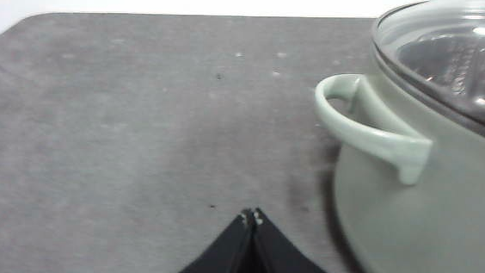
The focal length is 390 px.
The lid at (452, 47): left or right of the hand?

right

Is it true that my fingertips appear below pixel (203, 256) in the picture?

no

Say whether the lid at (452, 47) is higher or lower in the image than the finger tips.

higher

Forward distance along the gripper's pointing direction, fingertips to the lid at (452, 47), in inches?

7.1in

